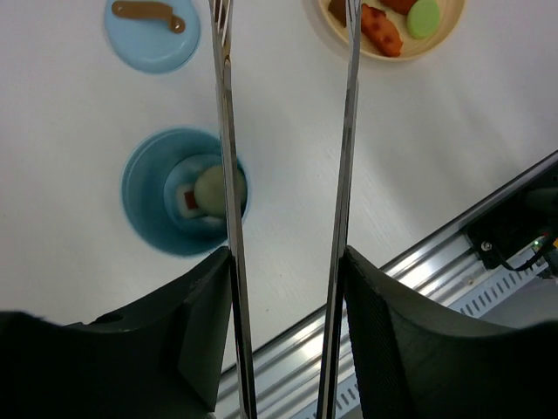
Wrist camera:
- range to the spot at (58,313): 41 centimetres
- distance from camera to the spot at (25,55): 40 centimetres
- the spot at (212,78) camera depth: 42 centimetres
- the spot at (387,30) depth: 42 centimetres
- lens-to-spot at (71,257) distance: 41 centimetres
